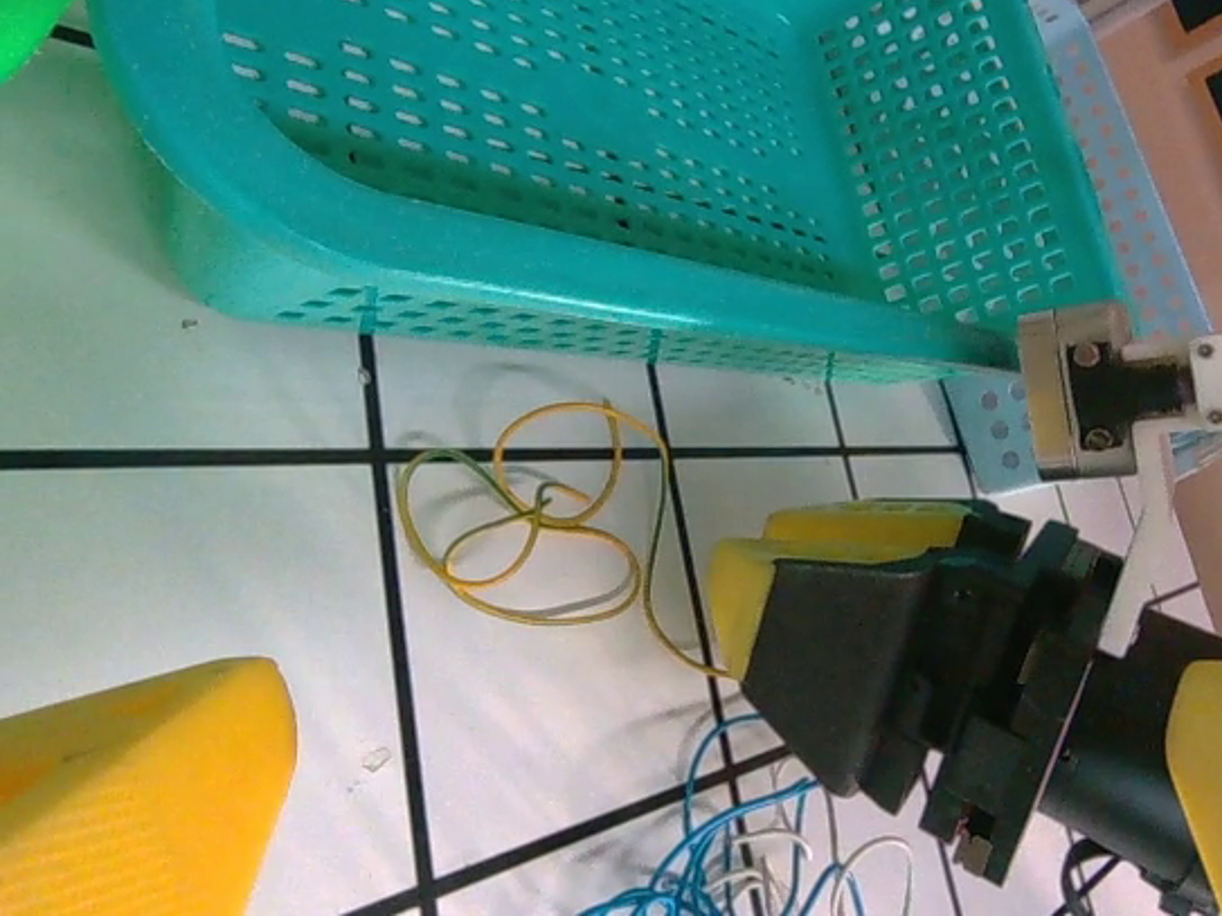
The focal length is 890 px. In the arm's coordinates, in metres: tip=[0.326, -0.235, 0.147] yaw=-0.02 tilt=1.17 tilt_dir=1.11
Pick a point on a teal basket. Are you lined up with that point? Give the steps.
Teal basket: at (703, 100)
Where the gripper would land, going straight down: (235, 787)
Error right in the picture ≈ 0.113 m
Error up in the picture ≈ 0.271 m
Picture right, in the arm's axes = (cos(yaw), sin(yaw)) = (cos(-0.02), sin(-0.02)) = (1.000, -0.020)
Picture up, in the arm's axes = (-sin(yaw), cos(yaw)) = (0.020, 1.000)
Move = error right × picture right + error up × picture up = 0.113 × (1.000, -0.020) + 0.271 × (0.020, 1.000) = (0.118, 0.269) m
Goal = tip + move = (0.326, -0.235) + (0.118, 0.269) = (0.444, 0.034) m
Length of the move = √(0.118² + 0.269²) = 0.294 m
Lined up (within 0.02 m)? 0.294 ≥ 0.02, so no
